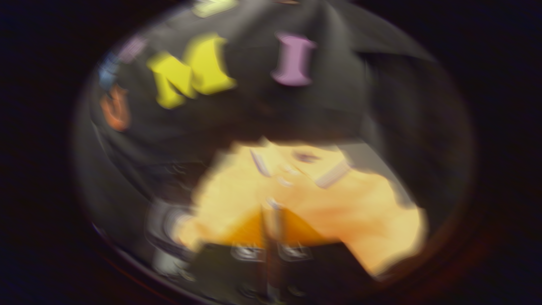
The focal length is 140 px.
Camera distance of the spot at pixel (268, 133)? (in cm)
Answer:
67.3 centimetres
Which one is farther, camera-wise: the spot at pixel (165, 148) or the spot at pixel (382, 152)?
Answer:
the spot at pixel (165, 148)
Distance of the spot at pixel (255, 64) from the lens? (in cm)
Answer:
42.4 centimetres
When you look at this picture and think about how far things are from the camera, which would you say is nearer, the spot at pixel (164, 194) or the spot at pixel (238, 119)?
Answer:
the spot at pixel (164, 194)
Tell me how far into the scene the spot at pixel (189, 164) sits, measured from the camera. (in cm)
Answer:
31.7 centimetres
